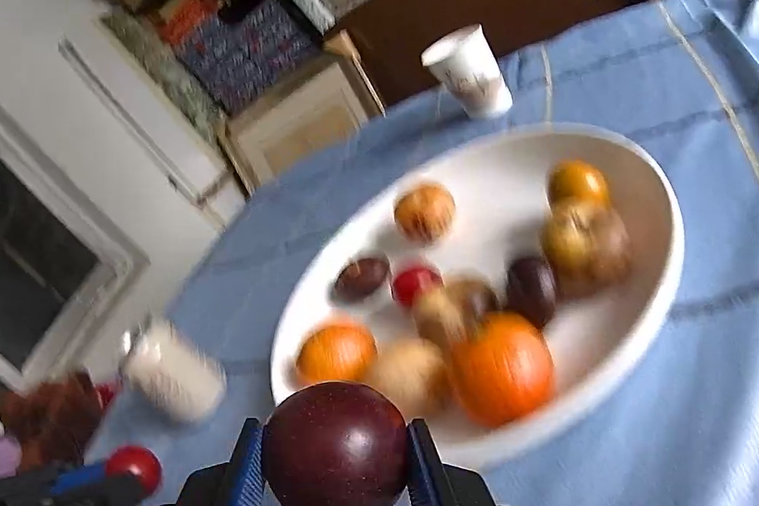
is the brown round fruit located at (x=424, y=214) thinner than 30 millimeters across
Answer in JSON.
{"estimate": false}

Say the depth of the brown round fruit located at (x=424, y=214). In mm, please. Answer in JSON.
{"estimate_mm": 305}

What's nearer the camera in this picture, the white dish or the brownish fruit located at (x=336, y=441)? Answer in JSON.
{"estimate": "brownish fruit"}

